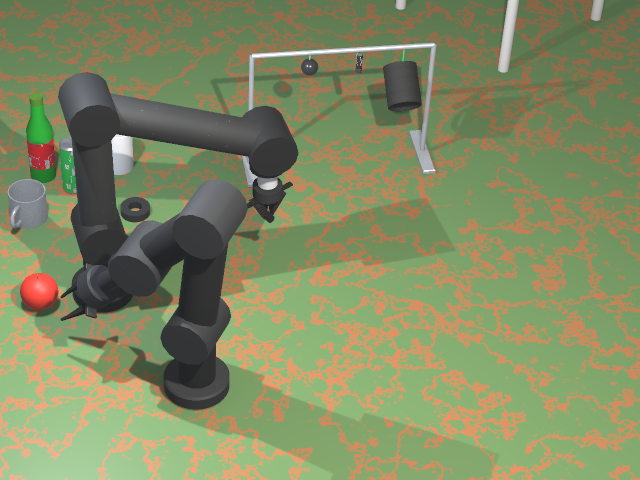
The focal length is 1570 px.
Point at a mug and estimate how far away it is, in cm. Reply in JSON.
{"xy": [402, 86], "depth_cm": 362.0}
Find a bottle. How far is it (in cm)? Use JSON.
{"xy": [40, 142], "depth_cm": 360.4}
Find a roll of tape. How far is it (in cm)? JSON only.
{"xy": [135, 214], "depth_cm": 358.7}
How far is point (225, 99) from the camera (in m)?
3.96
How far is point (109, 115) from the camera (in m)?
3.04
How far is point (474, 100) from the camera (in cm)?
400.3
